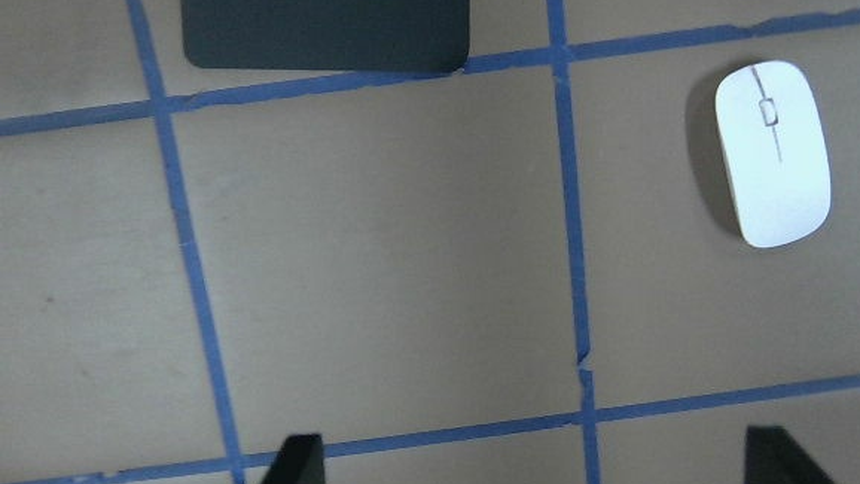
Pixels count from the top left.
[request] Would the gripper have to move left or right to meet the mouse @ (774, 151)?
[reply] Right
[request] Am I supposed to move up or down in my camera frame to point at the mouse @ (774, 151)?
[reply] Up
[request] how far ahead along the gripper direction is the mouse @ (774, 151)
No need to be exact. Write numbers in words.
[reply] Ten inches
